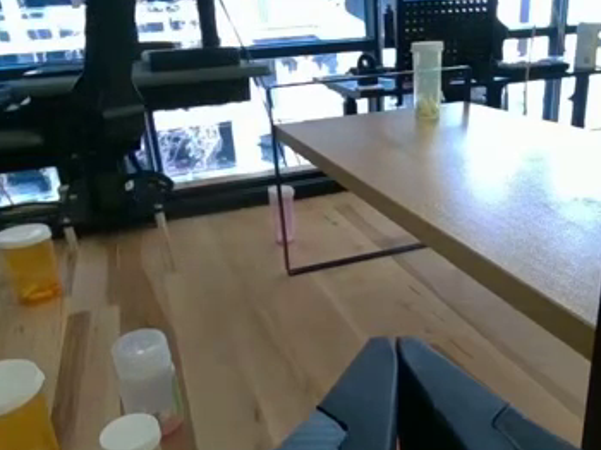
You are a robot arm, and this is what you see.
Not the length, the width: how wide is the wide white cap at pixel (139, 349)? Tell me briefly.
roughly 1.2 inches
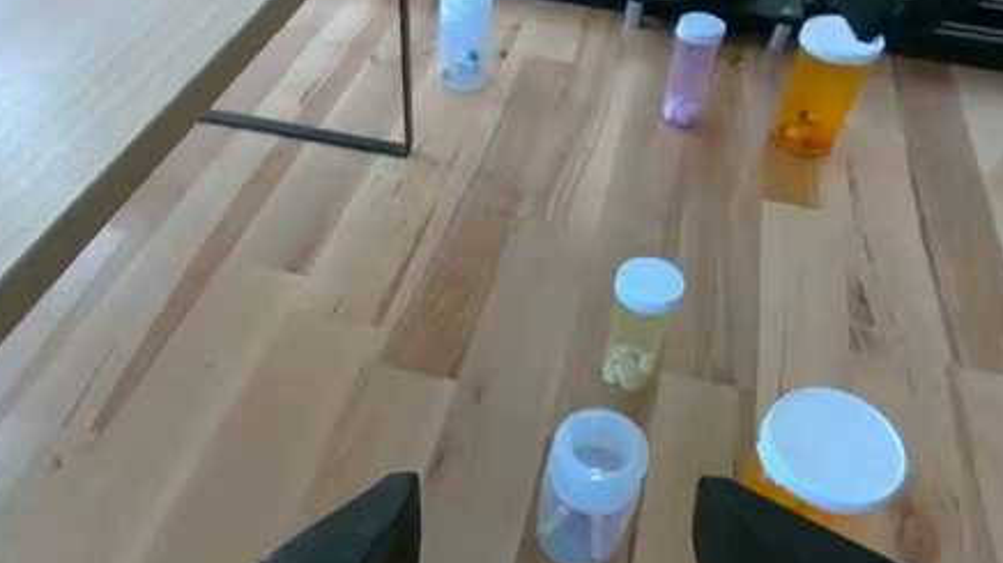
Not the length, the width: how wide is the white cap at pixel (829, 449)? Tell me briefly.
roughly 1.8 inches
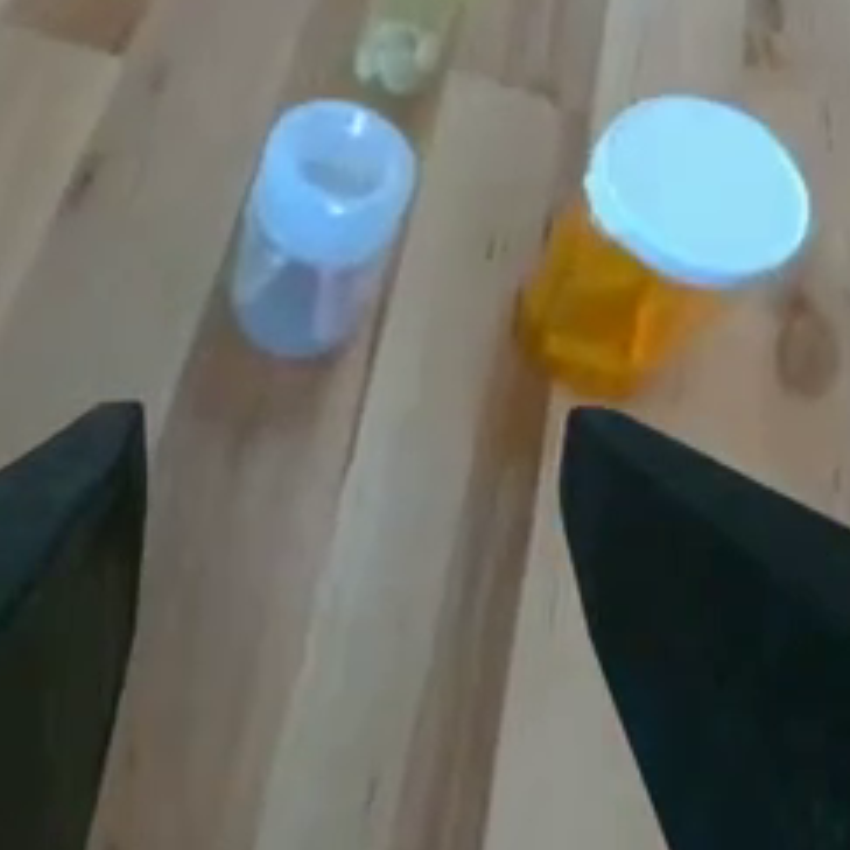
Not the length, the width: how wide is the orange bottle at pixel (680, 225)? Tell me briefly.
roughly 1.6 inches
